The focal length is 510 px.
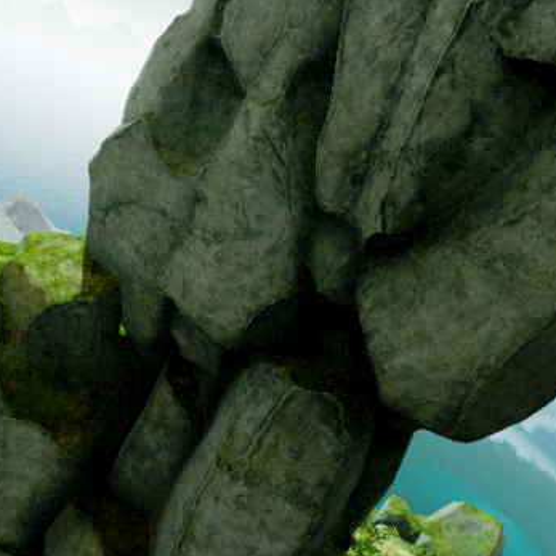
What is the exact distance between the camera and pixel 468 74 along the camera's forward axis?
17.5ft

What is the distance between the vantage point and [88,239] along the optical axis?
31.1 feet

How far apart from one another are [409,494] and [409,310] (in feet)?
154

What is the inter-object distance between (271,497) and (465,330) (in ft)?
11.8

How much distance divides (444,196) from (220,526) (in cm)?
550

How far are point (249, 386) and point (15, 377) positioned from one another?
4.03 metres

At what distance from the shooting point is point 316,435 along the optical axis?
7336 mm

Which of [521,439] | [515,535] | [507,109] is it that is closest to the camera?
[507,109]

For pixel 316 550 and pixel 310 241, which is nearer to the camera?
pixel 310 241

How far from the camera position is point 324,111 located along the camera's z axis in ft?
23.1

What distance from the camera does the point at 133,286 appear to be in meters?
9.12

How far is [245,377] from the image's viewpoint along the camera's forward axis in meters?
8.27

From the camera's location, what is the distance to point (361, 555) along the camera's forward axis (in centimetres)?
1659

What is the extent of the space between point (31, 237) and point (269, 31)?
225 inches

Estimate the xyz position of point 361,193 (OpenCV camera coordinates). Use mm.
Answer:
(898, -937, 6268)

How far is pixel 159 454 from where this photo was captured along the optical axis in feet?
29.1

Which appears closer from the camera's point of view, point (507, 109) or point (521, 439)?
point (507, 109)

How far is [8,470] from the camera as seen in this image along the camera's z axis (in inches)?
312

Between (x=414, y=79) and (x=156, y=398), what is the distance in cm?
657

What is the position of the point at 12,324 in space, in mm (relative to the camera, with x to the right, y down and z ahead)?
(-4666, 813, 8323)

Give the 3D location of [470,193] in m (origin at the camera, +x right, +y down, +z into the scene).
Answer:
(1.93, -0.84, 5.84)

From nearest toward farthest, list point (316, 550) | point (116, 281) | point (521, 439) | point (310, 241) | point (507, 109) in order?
point (507, 109) → point (310, 241) → point (316, 550) → point (116, 281) → point (521, 439)
